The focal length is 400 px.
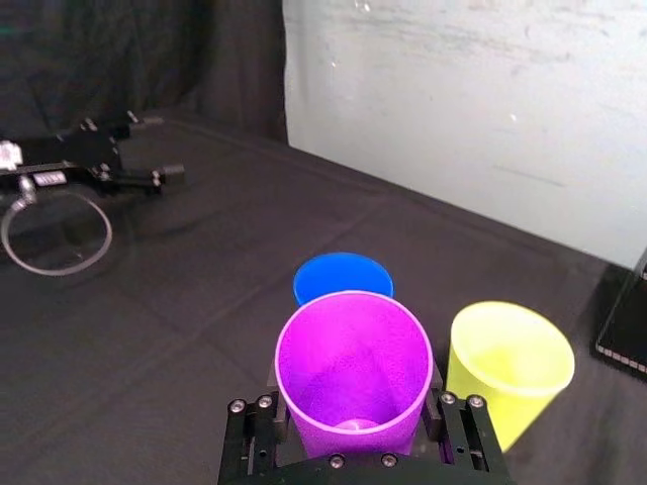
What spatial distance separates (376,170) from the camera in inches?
35.57

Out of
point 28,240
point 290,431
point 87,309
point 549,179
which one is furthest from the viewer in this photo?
point 549,179

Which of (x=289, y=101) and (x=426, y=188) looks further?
(x=289, y=101)

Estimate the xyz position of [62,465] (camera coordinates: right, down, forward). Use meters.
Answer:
(-0.163, 0.133, 0.243)

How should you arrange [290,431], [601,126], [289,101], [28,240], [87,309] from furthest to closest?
[289,101] → [601,126] → [28,240] → [87,309] → [290,431]

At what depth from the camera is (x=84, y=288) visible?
1.227 ft

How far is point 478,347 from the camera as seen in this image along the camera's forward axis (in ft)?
0.834

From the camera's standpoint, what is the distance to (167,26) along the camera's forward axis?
0.748 m

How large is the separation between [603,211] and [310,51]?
0.658 meters

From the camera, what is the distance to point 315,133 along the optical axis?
0.981 meters

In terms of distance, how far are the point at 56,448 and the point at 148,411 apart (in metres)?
0.056

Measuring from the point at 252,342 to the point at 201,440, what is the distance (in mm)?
85

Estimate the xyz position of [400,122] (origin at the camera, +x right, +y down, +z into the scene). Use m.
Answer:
(0.148, -0.256, 0.804)

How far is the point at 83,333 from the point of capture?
1.078 ft

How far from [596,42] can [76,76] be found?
82.4cm

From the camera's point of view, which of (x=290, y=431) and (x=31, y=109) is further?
(x=31, y=109)

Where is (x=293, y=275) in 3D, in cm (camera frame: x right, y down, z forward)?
(-3.3, 2.6, 39.3)

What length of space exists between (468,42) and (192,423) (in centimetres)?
68.0

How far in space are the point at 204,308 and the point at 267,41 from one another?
65.4 centimetres

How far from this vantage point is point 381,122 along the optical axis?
837 mm

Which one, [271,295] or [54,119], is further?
[54,119]

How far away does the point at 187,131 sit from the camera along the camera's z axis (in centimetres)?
71.2

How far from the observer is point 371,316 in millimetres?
175
